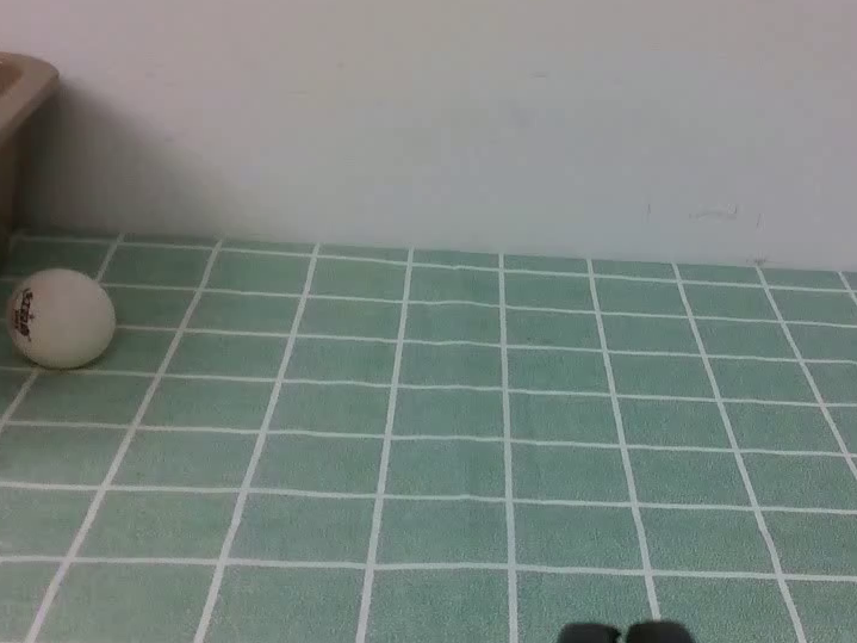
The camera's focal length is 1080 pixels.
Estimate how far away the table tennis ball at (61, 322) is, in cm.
44.3
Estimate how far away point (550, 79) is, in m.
0.545
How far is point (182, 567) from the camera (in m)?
0.361
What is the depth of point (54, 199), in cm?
55.5
